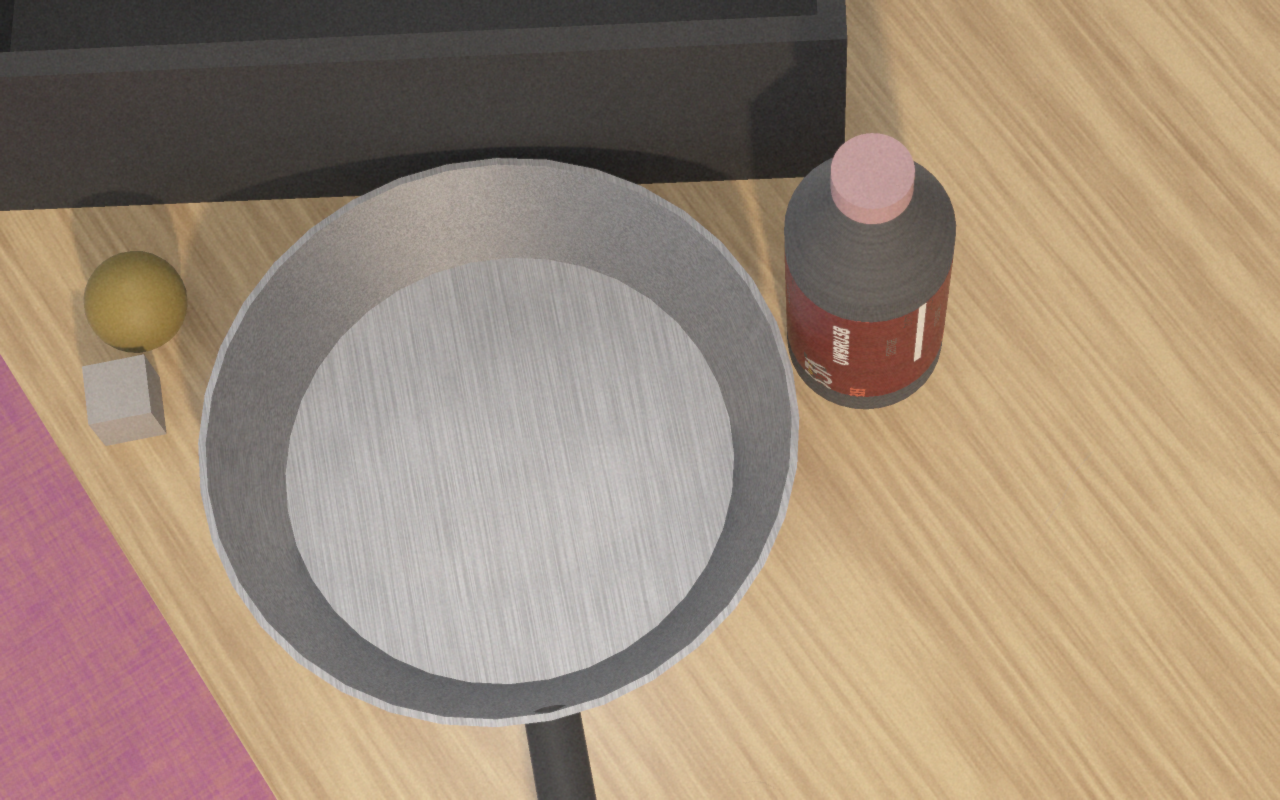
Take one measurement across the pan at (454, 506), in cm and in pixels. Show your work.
Real size ≈ 23.8 cm
Edges: (335, 686), (661, 198)
Size in pixels = √((661 - 335)² + (686 - 198)²) = 587 px
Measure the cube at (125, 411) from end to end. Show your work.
Real size ≈ 3.4 cm
Edges: (116, 360), (131, 440)
Size in pixels = √((131 - 116)² + (440 - 360)²) = 81 px
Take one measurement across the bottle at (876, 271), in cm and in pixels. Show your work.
Real size ≈ 6.2 cm
Edges: (785, 271), (951, 271)
Size in pixels = 951 - 785 = 166 px
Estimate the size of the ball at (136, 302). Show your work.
Real size ≈ 4.1 cm
Edges: (84, 302), (186, 302)
Size in pixels = 186 - 84 = 102 px
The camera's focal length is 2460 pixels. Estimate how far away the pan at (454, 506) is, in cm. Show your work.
Distance = focal length × real size / size in pixels = 2460 × 23.8 / 587 = 99.7 cm
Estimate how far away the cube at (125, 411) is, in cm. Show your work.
Distance = focal length × real size / size in pixels = 2460 × 3.4 / 81 = 103.3 cm
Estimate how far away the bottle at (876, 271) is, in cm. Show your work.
Distance = focal length × real size / size in pixels = 2460 × 6.2 / 166 = 91.9 cm
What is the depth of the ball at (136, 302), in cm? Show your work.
Distance = focal length × real size / size in pixels = 2460 × 4.1 / 102 = 98.9 cm
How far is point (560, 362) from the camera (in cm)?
102.9
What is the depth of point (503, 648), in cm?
98.7
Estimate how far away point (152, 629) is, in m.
1.838
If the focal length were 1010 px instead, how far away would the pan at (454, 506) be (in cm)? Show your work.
Distance = focal length × real size / size in pixels = 1010 × 23.8 / 587 = 41.0 cm
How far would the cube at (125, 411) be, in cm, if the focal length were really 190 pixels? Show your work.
Distance = focal length × real size / size in pixels = 190 × 3.4 / 81 = 8.0 cm
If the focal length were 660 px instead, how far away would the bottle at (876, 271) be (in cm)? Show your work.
Distance = focal length × real size / size in pixels = 660 × 6.2 / 166 = 24.7 cm
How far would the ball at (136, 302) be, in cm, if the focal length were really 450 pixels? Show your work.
Distance = focal length × real size / size in pixels = 450 × 4.1 / 102 = 18.1 cm
